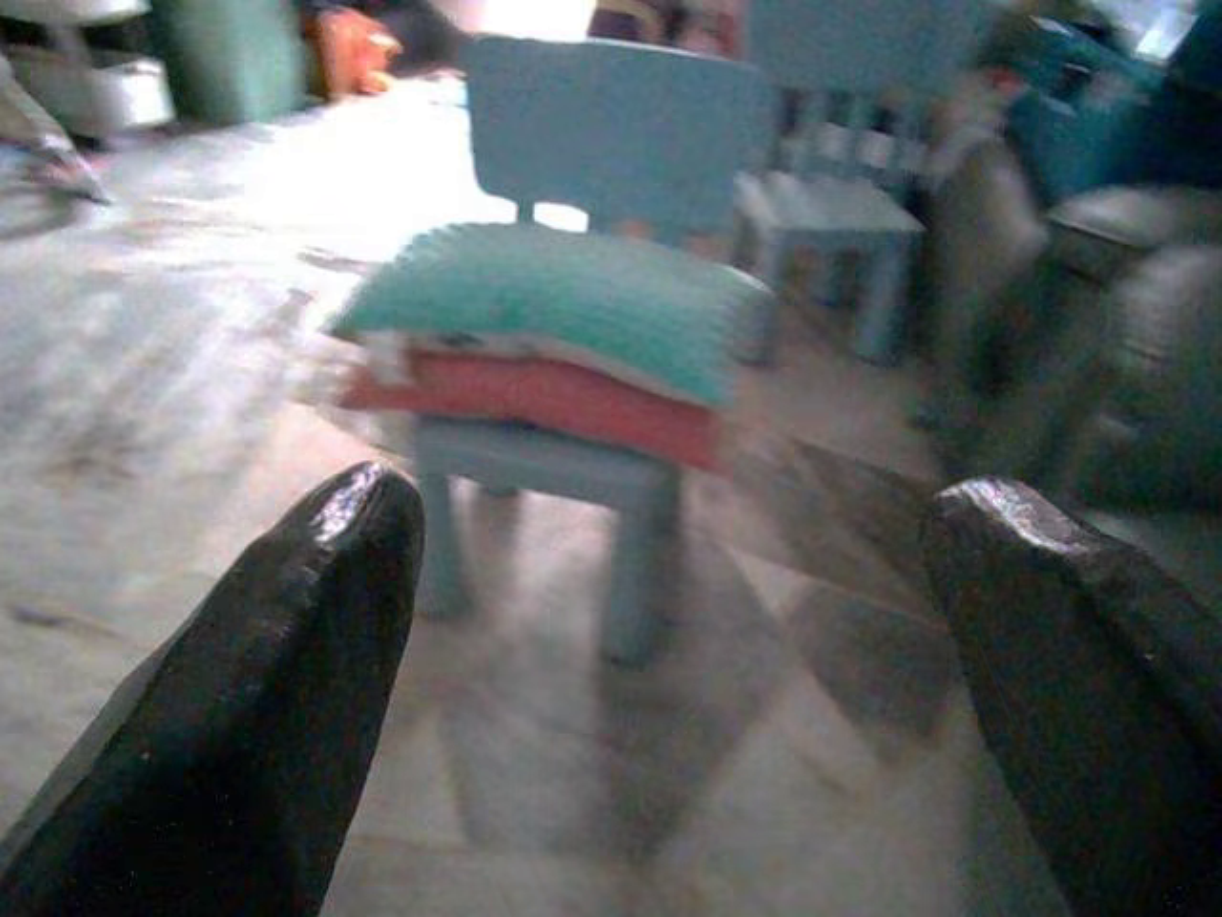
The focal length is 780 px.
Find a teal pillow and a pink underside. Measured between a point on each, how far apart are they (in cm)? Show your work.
Teal pillow: at (646, 314), depth ~ 80.2 cm
Pink underside: at (583, 402), depth ~ 84.4 cm
Gap in the image plane ~ 11.0 cm
Depth gap = 84.4 - 80.2 = 4.2 cm
Distance = sqrt(gap in the image plane**2 + depth gap**2) = sqrt(11.0**2 + 4.2**2) = 11.8 cm
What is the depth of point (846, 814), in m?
0.876
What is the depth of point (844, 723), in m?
0.961
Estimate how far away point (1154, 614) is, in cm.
6.7
